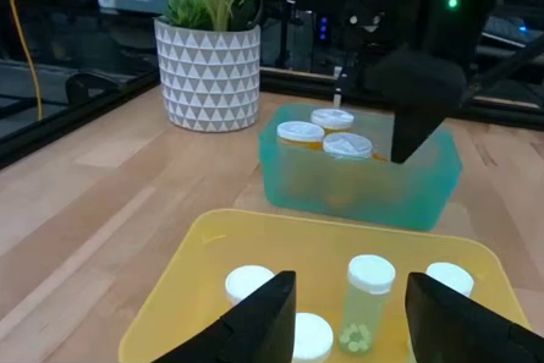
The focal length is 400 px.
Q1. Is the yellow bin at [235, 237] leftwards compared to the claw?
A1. Yes.

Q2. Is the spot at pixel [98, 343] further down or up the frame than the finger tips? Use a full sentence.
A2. The spot at pixel [98, 343] is further down in the frame.

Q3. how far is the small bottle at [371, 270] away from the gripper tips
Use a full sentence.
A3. Measured from the fingertips, the small bottle at [371, 270] is 118 mm away.

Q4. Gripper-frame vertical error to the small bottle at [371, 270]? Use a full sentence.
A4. The gripper's vertical error to the small bottle at [371, 270], expressed in its own frame, is 46 mm down.

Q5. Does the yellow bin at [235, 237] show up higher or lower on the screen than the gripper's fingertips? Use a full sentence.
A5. In the picture, the yellow bin at [235, 237] appears higher than the gripper's fingertips.

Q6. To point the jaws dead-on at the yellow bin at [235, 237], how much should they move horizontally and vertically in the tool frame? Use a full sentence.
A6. Aligning the claw with the yellow bin at [235, 237] in the gripper's own frame takes 64 mm left and 42 mm down.

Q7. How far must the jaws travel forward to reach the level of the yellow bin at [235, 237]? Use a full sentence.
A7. The axial distance from the jaws to the yellow bin at [235, 237] is 148 mm.

